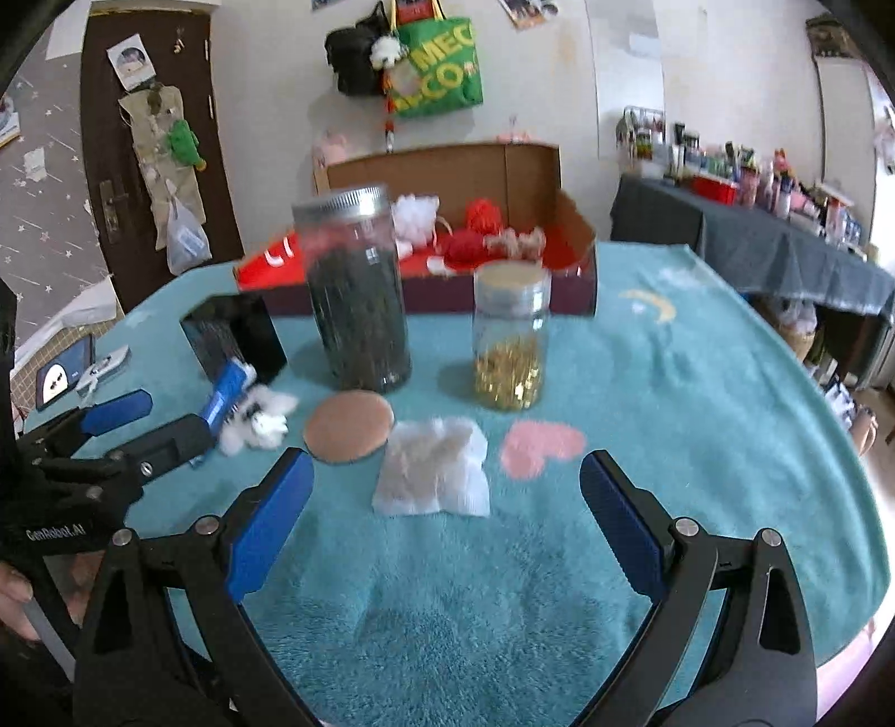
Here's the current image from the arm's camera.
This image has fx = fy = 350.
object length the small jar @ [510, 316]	0.086 meters.
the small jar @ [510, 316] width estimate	0.040 meters.
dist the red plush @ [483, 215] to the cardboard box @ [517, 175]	0.095 meters.
